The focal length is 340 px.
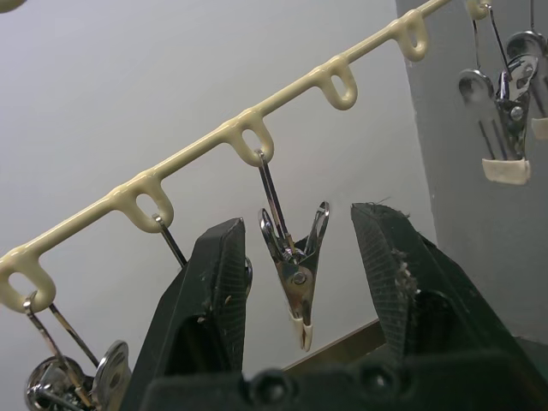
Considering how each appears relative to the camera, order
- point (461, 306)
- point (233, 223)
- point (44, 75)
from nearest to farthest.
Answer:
point (461, 306), point (233, 223), point (44, 75)

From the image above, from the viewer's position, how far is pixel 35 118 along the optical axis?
50.6 centimetres

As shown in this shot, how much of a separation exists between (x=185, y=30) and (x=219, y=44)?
5.7 centimetres

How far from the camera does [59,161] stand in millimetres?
526

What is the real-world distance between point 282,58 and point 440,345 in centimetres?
57.4

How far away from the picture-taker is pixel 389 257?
0.075m

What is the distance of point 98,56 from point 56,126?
0.125 m

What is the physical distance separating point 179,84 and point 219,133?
1.542 ft

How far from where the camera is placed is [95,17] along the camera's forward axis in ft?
1.632

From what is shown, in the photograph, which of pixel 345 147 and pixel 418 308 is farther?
pixel 345 147

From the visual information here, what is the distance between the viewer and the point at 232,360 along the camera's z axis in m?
0.072

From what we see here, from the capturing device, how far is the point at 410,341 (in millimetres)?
67

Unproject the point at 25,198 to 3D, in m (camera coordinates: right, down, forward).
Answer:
(-0.395, -0.009, 0.525)

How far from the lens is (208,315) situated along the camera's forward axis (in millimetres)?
66

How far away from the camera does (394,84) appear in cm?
64.4

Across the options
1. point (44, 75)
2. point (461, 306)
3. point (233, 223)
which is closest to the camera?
point (461, 306)

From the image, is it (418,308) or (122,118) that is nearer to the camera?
(418,308)

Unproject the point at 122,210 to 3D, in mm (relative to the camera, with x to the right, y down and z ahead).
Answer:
(-59, 2, 129)

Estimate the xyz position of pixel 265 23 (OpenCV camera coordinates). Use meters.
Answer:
(-0.017, -0.298, 0.553)

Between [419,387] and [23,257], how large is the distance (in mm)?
131

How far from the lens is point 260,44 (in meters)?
0.559

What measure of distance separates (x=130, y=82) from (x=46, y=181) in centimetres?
20.6
